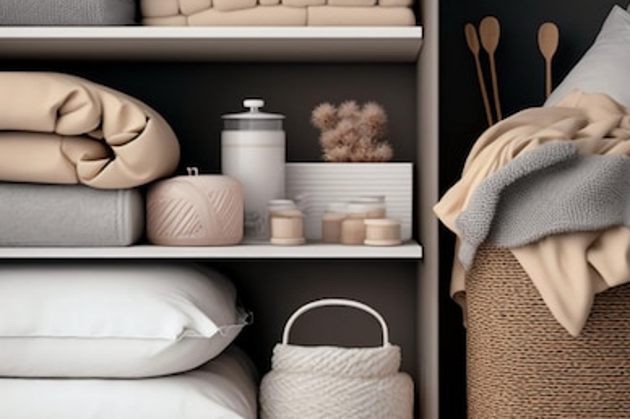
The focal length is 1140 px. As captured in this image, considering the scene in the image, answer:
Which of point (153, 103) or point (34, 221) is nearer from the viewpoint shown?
point (34, 221)

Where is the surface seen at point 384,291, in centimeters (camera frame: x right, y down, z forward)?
(15, 18, 246)

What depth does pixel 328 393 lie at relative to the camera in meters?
2.03

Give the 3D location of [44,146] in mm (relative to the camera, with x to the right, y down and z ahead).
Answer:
(-485, -112, 2044)

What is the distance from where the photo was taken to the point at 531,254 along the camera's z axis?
184 centimetres

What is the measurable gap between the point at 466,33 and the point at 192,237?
75 centimetres

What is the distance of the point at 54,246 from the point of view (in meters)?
2.07

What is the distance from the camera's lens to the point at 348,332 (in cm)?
247

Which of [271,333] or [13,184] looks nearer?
[13,184]

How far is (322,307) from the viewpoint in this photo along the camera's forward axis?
2458mm

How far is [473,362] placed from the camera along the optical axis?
202cm

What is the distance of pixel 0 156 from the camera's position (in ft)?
6.68

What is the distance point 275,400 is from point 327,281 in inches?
17.3

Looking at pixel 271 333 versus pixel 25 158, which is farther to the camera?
pixel 271 333

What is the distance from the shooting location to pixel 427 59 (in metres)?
2.06

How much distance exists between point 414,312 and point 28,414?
2.84ft

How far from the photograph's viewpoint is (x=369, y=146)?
229 centimetres

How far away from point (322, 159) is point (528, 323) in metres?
0.70

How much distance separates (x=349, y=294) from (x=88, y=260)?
0.56 m

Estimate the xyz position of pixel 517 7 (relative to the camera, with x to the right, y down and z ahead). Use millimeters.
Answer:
(429, -429, 2432)

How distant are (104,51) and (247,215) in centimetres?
43
